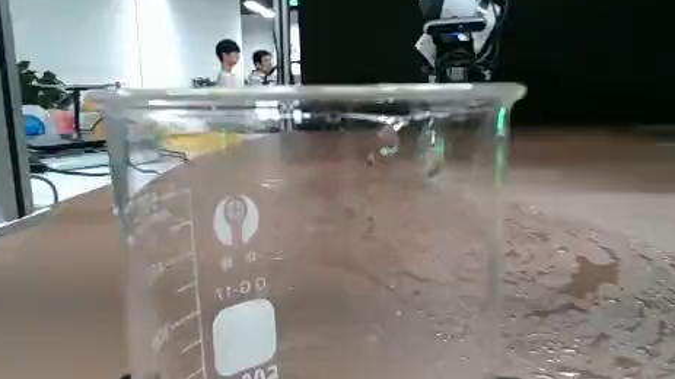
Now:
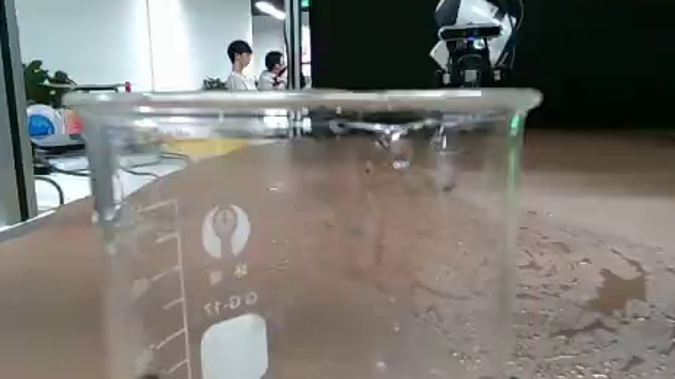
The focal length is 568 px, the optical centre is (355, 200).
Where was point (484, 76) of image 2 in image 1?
[470, 72]
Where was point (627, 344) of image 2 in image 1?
[596, 323]
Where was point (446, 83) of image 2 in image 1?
[434, 80]
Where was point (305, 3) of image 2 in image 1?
[294, 2]
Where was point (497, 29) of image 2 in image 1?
[482, 23]
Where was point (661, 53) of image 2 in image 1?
[644, 49]
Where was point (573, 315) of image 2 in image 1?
[548, 298]
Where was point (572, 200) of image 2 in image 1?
[553, 193]
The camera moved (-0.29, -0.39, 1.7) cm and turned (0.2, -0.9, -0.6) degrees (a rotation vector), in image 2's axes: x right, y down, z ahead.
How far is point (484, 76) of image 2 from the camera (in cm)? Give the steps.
Match in image 1: (470, 72)
Lens distortion: small
With the camera's turn undone = (470, 72) rotated by (-0.2, 0.9, 0.6) degrees = (481, 75)
Disparity in x = 481 − 484 = -3 px, too small to triangulate
Estimated depth ≈ 100.9 cm
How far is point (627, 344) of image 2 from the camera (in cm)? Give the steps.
Match in image 1: (596, 323)
Lens distortion: small
With the camera's turn undone = (596, 323) rotated by (-0.2, 0.9, 0.6) degrees = (605, 329)
Disparity in x = 605 − 627 = -22 px
Pixels from centre = 605 − 355 = 250 px
Depth = (focal length × move right − pixels from centre × move ahead) / disparity = (568 × (-0.29) − 250 × 1.7) / (-22) = (-164.72 − 425) / (-22) = -589.72 / (-22) = 26.8 cm
